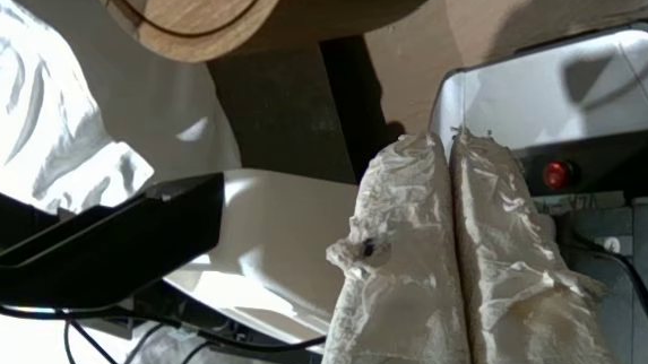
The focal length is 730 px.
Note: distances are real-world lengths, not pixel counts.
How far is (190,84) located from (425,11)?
380mm

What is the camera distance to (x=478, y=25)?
105.9 cm

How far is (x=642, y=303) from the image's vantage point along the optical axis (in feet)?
1.498

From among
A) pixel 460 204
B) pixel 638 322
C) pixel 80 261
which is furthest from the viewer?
pixel 638 322

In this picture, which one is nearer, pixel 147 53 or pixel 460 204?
pixel 460 204

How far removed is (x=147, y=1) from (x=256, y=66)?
1.750ft

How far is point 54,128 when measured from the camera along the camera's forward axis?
90.1 cm

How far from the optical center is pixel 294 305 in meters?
0.438

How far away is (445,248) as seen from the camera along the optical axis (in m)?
0.095

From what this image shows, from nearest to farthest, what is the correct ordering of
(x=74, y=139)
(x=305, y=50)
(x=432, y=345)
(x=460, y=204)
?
(x=432, y=345) → (x=460, y=204) → (x=74, y=139) → (x=305, y=50)

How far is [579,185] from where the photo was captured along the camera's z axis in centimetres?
71.5

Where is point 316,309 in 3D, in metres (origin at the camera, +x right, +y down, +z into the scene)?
(-0.005, 0.077, 0.436)

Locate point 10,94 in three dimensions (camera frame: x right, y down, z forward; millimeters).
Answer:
(-376, -104, 899)

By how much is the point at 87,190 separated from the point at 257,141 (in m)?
0.273

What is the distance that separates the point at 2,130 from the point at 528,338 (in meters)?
0.918

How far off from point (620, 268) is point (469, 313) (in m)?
0.437

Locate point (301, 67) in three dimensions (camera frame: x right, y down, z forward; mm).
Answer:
(-37, -180, 1156)

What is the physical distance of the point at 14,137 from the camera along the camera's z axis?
35.44 inches

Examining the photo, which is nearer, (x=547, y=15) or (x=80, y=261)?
(x=80, y=261)

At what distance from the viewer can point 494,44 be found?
3.442 feet

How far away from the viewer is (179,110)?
1.019 meters

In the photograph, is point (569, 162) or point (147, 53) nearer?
point (569, 162)

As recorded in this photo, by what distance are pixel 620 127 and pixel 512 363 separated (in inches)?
25.40
